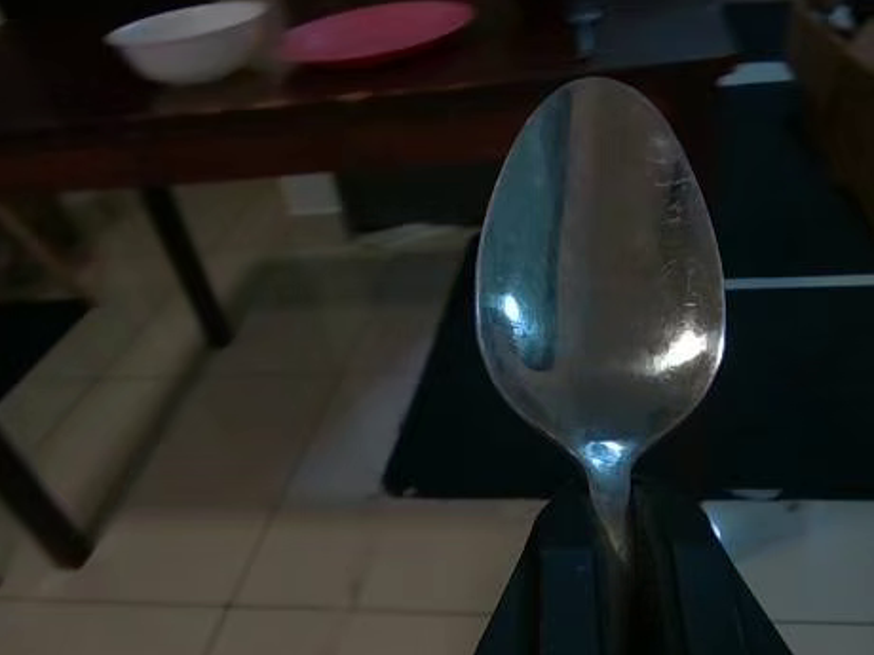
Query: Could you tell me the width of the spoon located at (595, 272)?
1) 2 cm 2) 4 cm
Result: 2)
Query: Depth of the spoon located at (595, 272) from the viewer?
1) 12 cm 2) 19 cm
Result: 1)
